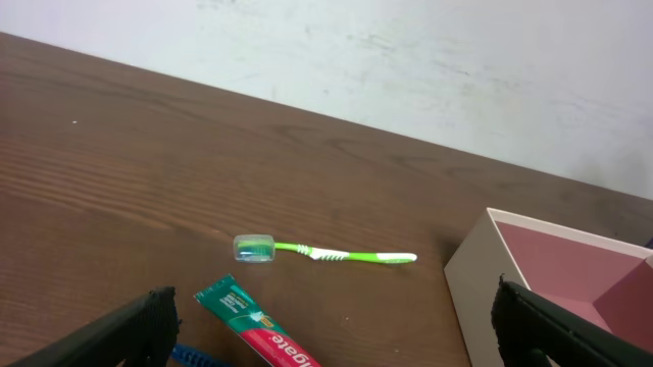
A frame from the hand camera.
<question>Which way should the wrist camera pan, right or left, to bring the red-green toothpaste tube to the middle of the image?</question>
<answer>left</answer>
<question>Were the red-green toothpaste tube exchanged with an item placed at the very middle of the picture, in which direction, right or left, would the item be carried?</question>
<answer>left</answer>
